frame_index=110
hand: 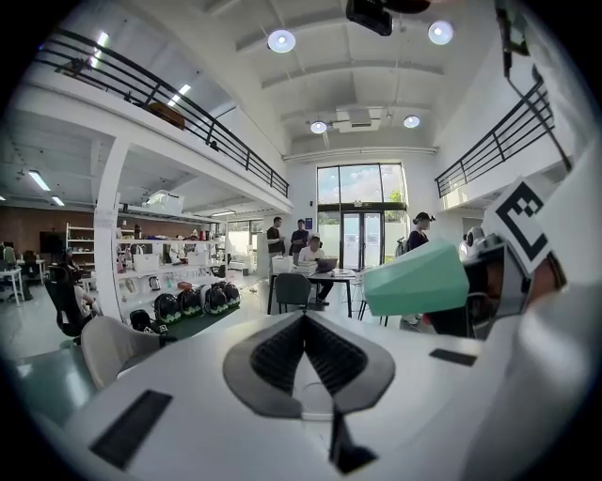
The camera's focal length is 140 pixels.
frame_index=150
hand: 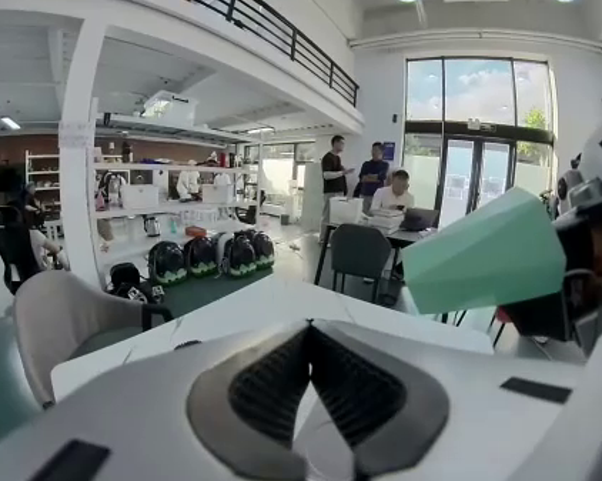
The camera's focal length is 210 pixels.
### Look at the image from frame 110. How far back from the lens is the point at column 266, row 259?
The distance from the camera to the point at column 266, row 259 is 5.28 m.

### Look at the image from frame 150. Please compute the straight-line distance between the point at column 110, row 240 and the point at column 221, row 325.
The distance from the point at column 110, row 240 to the point at column 221, row 325 is 2.44 m.

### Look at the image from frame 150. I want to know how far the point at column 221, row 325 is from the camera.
The range from the camera to the point at column 221, row 325 is 0.49 m.

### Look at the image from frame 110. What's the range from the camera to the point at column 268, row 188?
The distance between the lens and the point at column 268, row 188 is 3.92 m.

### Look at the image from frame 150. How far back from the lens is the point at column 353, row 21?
The distance between the lens and the point at column 353, row 21 is 3.67 m.

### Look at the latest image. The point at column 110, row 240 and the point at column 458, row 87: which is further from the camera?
Checking the point at column 110, row 240 against the point at column 458, row 87, the farther from the camera turns out to be the point at column 458, row 87.

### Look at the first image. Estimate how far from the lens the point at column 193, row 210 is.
The point at column 193, row 210 appears at a camera distance of 4.82 m.

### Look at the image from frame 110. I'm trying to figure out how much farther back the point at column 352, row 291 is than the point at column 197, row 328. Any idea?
The depth of the point at column 352, row 291 exceeds that of the point at column 197, row 328 by 1.81 m.

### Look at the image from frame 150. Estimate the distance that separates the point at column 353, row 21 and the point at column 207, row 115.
A straight line from the point at column 353, row 21 to the point at column 207, row 115 would be 4.38 m long.

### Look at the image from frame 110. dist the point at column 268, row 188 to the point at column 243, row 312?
The segment joining the point at column 268, row 188 and the point at column 243, row 312 has a length of 3.78 m.

